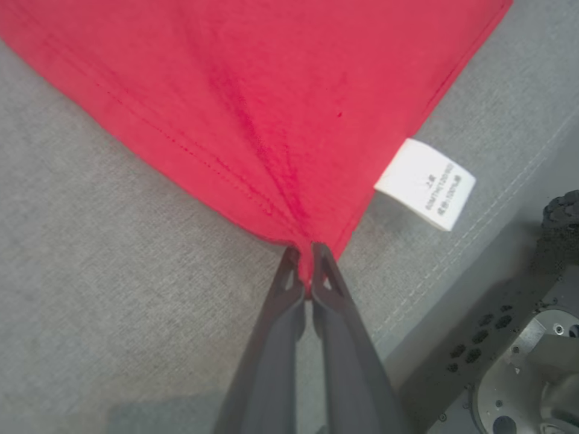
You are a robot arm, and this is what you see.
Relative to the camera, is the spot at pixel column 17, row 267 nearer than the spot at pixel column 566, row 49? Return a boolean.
true
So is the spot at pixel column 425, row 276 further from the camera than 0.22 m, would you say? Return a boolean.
false
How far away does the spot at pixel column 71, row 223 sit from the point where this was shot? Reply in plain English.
The camera sees the spot at pixel column 71, row 223 at a depth of 0.125 m.
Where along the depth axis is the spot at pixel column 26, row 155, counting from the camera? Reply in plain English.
Measured from the camera, the spot at pixel column 26, row 155 is 0.128 m away.
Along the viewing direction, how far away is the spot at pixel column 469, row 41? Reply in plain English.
The depth of the spot at pixel column 469, row 41 is 0.149 m.
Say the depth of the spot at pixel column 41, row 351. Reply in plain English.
Measured from the camera, the spot at pixel column 41, row 351 is 0.117 m away.
